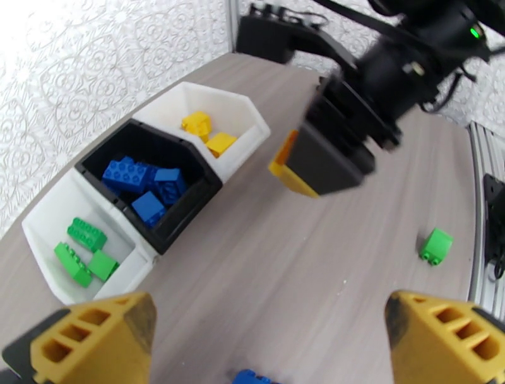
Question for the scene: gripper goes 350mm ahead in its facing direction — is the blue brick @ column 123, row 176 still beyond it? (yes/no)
No.
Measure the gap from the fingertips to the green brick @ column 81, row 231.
322mm.
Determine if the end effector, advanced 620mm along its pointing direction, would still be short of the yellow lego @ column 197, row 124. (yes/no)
No.
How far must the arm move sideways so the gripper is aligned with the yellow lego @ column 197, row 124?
Left by 108mm.
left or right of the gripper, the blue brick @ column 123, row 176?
Left.
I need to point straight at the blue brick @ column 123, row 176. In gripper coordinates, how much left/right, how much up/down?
Left by 189mm, then down by 52mm.
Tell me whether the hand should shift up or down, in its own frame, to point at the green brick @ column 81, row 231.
Down.
